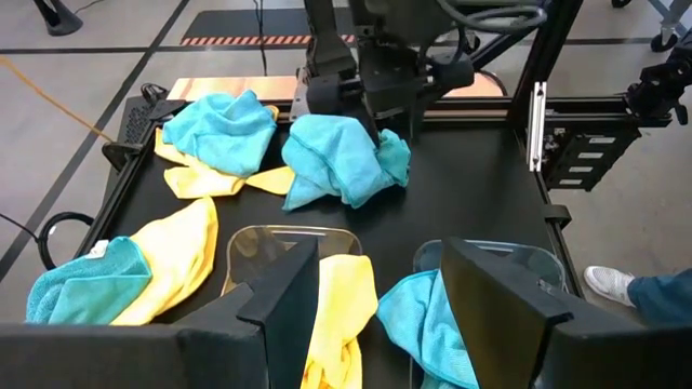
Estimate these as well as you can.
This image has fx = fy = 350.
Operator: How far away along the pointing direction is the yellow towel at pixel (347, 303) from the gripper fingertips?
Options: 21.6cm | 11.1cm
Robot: 21.6cm
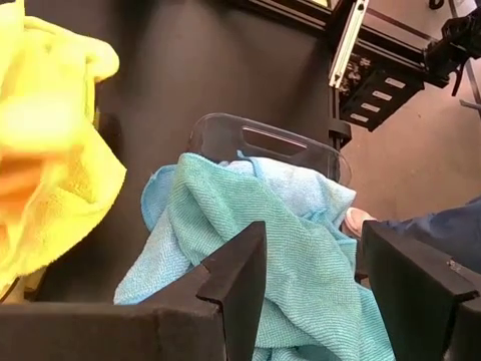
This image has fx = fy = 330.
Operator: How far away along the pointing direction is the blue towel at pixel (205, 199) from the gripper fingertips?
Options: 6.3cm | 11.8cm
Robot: 11.8cm
